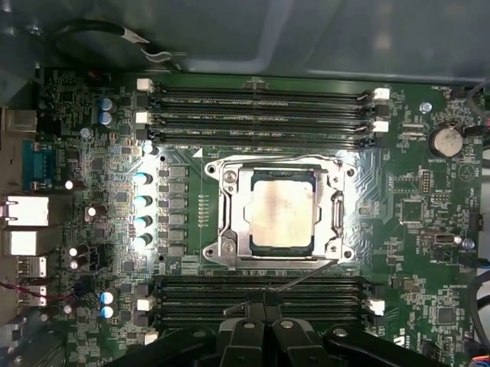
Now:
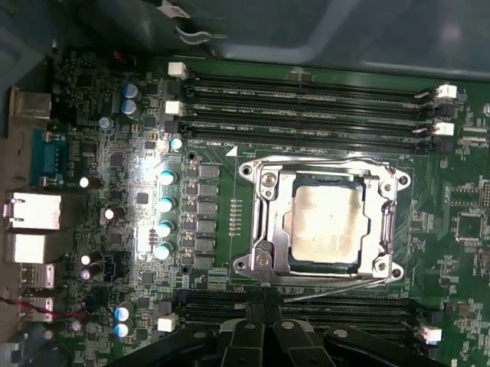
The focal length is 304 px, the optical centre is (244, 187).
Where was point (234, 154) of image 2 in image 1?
[200, 155]
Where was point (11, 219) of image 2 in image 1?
[6, 219]
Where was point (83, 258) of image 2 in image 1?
[71, 250]
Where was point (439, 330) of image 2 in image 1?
[383, 301]
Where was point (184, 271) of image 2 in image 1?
[161, 259]
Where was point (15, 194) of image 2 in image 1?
[9, 197]
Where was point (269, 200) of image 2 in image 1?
[231, 194]
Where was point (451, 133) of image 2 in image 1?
[386, 130]
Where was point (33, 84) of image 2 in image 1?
[21, 102]
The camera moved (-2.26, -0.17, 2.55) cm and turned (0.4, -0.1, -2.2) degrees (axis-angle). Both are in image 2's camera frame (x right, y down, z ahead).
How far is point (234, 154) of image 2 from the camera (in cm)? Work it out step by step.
Same point in image 1: (200, 155)
Lens distortion: small
With the camera's turn undone = (200, 155) rotated by (-0.4, 0.1, 2.2) degrees = (202, 155)
Disparity in x = 202 - 234 = -32 px
Pixels from centre = 202 - 244 = -42 px
Depth = (focal length * move right - pixels from centre * move ahead) / disparity = (304 * (-2.26) - (-42) * 2.55) / (-32) = (-687.04 - (-107.1)) / (-32) = -579.94 / (-32) = 18.1 cm
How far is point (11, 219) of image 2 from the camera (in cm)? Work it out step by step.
Same point in image 1: (6, 219)
Lens distortion: small
With the camera's turn undone = (6, 219) rotated by (-0.4, 0.1, 2.2) degrees = (6, 212)
Disparity in y = 212 - 219 = -7 px, too small to triangulate
Depth by eye ~ 14.2 cm
